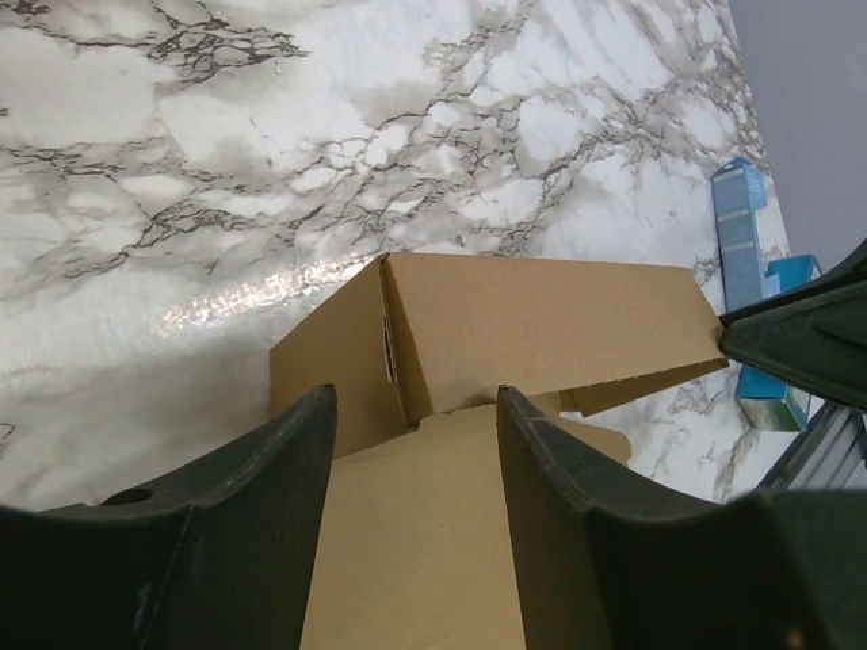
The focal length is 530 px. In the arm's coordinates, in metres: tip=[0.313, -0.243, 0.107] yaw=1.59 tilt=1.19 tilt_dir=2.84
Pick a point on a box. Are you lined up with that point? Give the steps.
Box: at (416, 341)
Spot straight below the gripper: (414, 398)
Gap right in the picture: about -0.005 m
Gap up in the picture: about 0.014 m
Picture right, in the arm's axes = (cos(yaw), sin(yaw)) = (cos(1.59), sin(1.59)) = (-0.019, 1.000)
Picture up, in the arm's axes = (-sin(yaw), cos(yaw)) = (-1.000, -0.019)
Move = gap right * picture right + gap up * picture up = -0.005 * (-0.019, 1.000) + 0.014 * (-1.000, -0.019) = (-0.014, -0.005) m
New position = tip + move = (0.313, -0.243) + (-0.014, -0.005) = (0.299, -0.248) m
Length of the move = sqrt((-0.014)^2 + (-0.005)^2) = 0.015 m
Lined up (within 0.02 m)? 0.015 < 0.02, so yes
